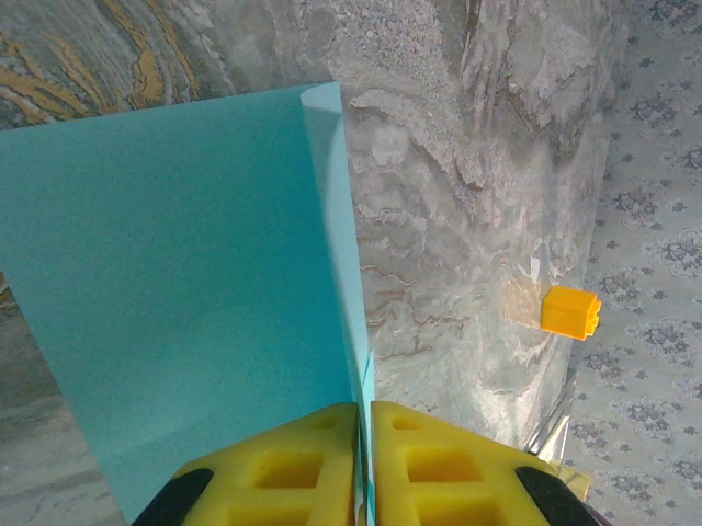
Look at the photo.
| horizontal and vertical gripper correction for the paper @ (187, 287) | left by 4.1 centimeters, then up by 2.4 centimeters |
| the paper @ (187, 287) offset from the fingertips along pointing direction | 1.8 centimeters |
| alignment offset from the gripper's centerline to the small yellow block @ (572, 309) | right by 18.6 centimeters, then down by 12.7 centimeters |
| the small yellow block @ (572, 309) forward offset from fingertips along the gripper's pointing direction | 25.6 centimeters |
